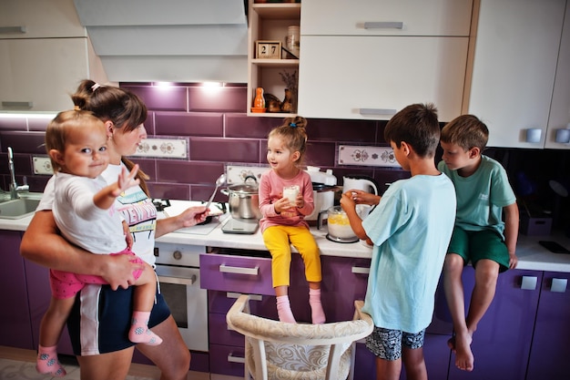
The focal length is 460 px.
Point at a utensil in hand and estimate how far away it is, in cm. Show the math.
Location: (218, 184)
Endpoints: (206, 209), (224, 174)
Span in pixels = sqrt((224 - 206)**2 + (209 - 174)**2) = 39 px
Real span ~ 18.3 cm
Depth = focal length * real span / span in pixels = 460 * 18.3 / 39 = 215.8 cm
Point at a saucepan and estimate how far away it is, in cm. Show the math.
Location: (244, 200)
Endpoints: (245, 178), (246, 218)
Span in pixels = sqrt((246 - 245)**2 + (218 - 178)**2) = 40 px
Real span ~ 18.6 cm
Depth = focal length * real span / span in pixels = 460 * 18.6 / 40 = 213.9 cm
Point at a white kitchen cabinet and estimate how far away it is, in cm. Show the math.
Location: (381, 76)
Endpoints: (300, 79), (464, 70)
Span in pixels = sqrt((464 - 300)**2 + (79 - 70)**2) = 164 px
Real span ~ 70.4 cm
Depth = focal length * real span / span in pixels = 460 * 70.4 / 164 = 197.5 cm
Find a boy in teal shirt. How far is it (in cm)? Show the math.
Location: (476, 228)
Endpoints: (471, 370), (476, 118)
Span in pixels = sqrt((476 - 471)**2 + (370 - 118)**2) = 252 px
Real span ~ 99.0 cm
Depth = focal length * real span / span in pixels = 460 * 99.0 / 252 = 180.7 cm
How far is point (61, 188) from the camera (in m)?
1.259
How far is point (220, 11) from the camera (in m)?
1.997
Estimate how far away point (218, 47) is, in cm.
214.8
